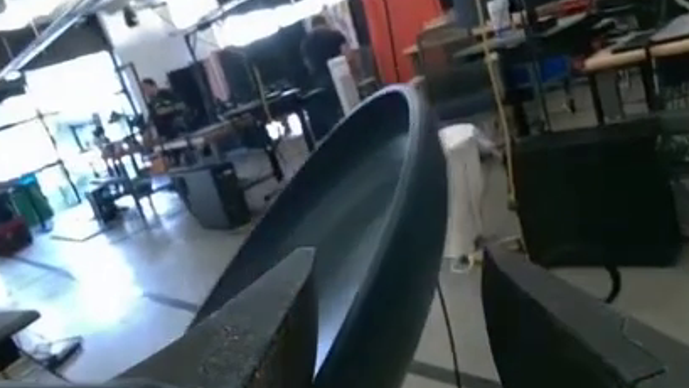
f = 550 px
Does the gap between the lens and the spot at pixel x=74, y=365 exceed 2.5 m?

Yes.

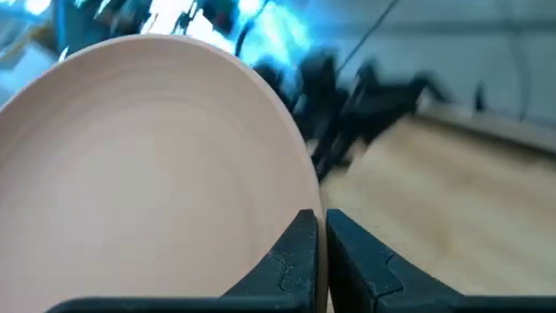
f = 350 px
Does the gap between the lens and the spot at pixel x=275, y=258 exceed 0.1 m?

No.

